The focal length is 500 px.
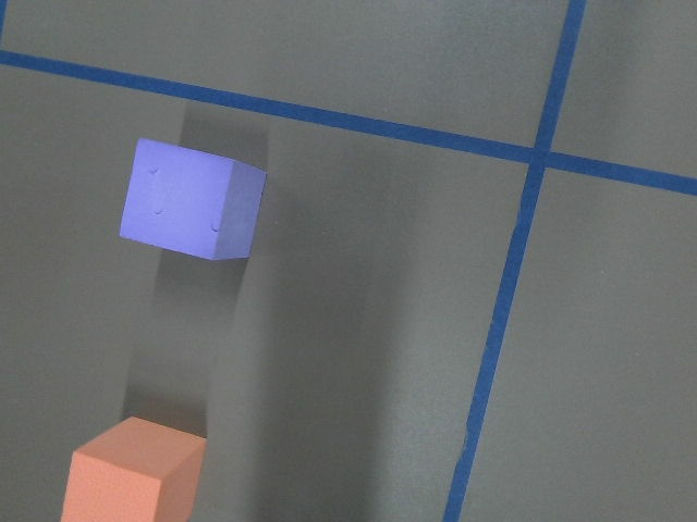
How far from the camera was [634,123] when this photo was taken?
1.015 ft

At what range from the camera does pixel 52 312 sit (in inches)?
14.86

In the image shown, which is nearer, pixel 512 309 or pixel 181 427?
pixel 512 309

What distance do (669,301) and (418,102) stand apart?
0.659 feet

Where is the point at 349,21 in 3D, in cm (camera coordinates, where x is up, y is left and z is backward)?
(15.8, 0.0, -33.3)

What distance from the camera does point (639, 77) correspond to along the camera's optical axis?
30.8cm

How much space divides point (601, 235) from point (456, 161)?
0.334ft

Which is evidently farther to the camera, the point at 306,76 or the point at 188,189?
the point at 306,76

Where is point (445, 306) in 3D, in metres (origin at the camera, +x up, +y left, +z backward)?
(-0.031, -0.064, -0.332)

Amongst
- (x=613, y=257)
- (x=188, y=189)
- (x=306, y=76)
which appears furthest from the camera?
(x=306, y=76)

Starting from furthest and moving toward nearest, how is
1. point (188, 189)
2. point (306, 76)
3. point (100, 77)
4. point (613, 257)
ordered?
1. point (100, 77)
2. point (306, 76)
3. point (613, 257)
4. point (188, 189)

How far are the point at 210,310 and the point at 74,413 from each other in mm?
137

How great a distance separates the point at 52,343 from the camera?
37.8 cm

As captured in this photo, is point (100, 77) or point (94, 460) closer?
point (94, 460)

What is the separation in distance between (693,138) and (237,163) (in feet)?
0.904

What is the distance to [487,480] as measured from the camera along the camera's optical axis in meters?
0.333

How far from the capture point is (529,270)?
323mm

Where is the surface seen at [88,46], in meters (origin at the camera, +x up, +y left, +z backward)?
(0.155, 0.189, -0.363)

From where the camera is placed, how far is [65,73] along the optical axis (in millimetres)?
367

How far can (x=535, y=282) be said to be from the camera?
32.3 cm

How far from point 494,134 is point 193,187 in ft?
0.625

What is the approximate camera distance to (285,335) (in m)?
0.350

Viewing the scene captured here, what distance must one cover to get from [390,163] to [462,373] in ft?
0.483
